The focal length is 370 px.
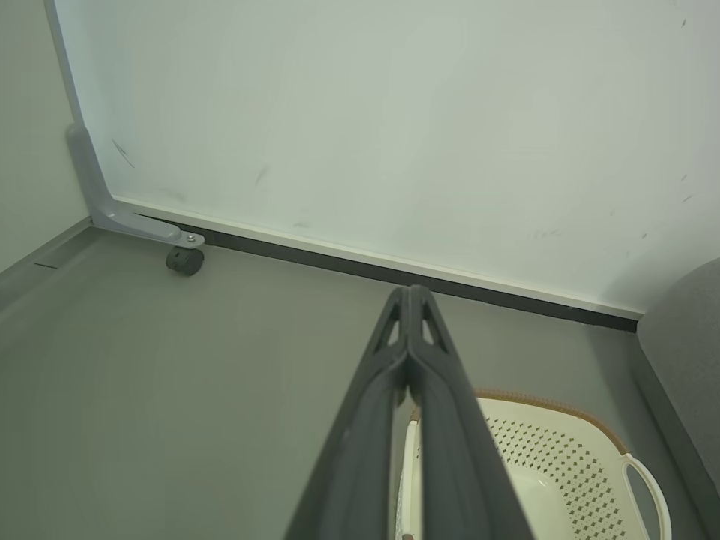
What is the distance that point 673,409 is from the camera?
51.4 centimetres

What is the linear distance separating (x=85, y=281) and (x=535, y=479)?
828 mm

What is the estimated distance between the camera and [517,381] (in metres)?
0.644

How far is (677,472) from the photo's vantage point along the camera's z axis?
51.7 centimetres

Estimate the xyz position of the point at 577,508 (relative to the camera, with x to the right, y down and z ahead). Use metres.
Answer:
(0.308, 0.339, 0.451)

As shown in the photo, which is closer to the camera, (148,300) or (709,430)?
(709,430)

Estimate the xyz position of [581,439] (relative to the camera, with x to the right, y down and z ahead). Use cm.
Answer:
(31.2, 24.0, 45.7)

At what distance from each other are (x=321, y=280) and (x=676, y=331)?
0.667 metres

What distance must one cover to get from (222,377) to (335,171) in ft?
1.292

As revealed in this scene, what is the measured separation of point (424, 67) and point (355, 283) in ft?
1.393

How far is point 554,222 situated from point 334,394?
0.513 m

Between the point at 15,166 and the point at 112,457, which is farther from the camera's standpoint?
the point at 15,166

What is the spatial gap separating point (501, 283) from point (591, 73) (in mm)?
408

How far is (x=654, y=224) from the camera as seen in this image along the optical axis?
2.053ft

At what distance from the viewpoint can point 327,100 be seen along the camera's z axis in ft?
1.978

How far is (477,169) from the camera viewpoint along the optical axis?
0.626 metres

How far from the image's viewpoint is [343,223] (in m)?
0.731

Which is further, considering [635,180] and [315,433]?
[635,180]

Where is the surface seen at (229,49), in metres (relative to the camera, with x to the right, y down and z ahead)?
(-0.195, -0.335, 0.581)

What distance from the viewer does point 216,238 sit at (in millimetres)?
783

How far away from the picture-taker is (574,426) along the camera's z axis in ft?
1.498
